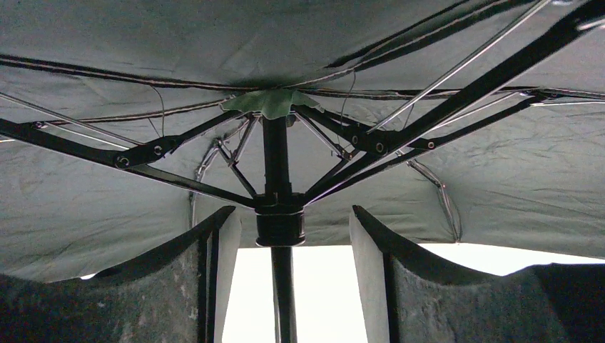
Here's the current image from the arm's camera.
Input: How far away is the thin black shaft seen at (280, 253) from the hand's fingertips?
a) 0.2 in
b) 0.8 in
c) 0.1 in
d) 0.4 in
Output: b)
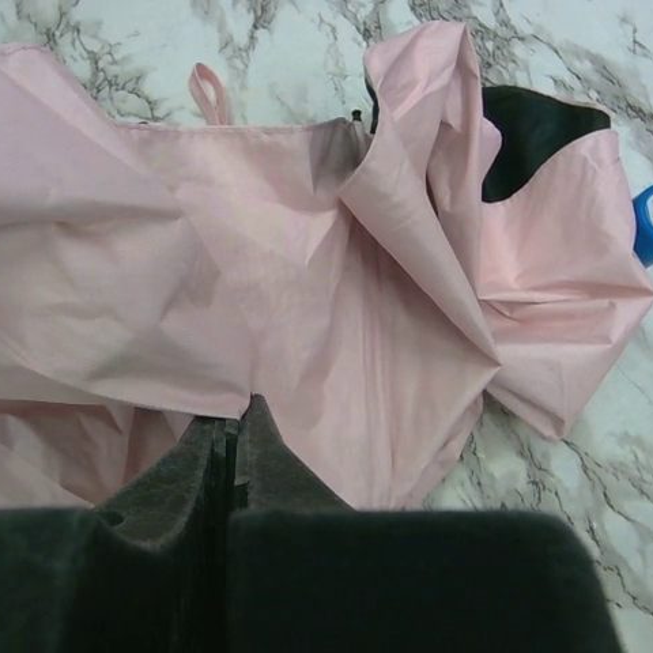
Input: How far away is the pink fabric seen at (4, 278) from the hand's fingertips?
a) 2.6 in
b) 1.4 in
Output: a)
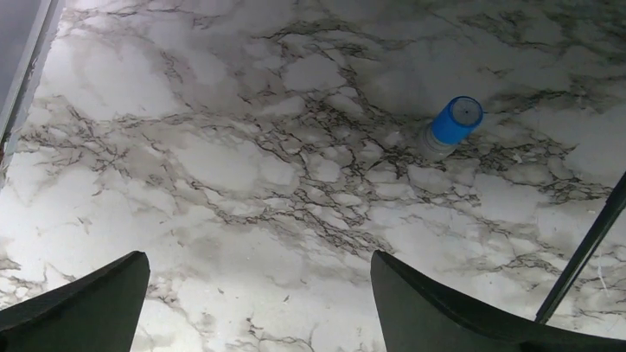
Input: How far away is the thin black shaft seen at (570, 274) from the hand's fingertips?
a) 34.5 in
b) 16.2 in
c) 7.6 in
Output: c)
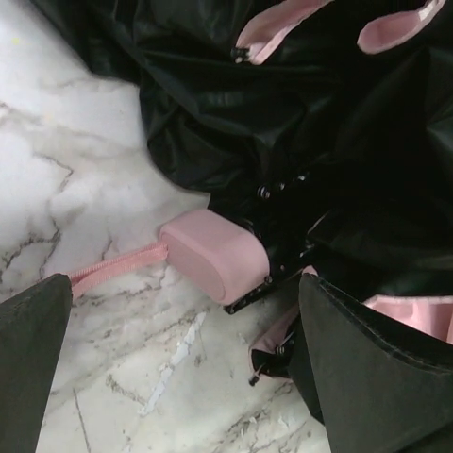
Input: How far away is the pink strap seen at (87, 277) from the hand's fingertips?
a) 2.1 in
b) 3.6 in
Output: a)
